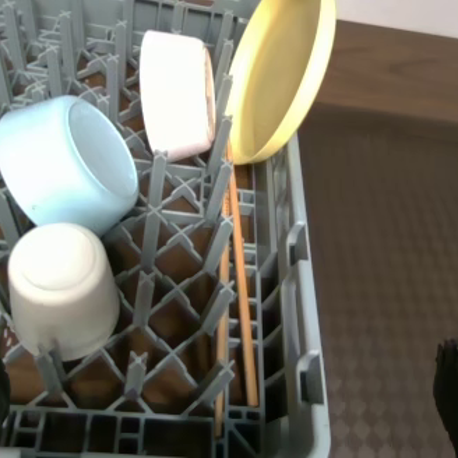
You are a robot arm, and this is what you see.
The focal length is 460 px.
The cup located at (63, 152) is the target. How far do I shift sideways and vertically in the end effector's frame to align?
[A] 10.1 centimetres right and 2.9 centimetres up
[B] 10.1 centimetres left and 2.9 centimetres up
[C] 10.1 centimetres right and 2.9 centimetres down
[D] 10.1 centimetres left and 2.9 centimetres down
D

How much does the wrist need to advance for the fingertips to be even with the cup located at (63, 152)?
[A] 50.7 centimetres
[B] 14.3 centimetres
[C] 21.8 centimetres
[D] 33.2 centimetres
C

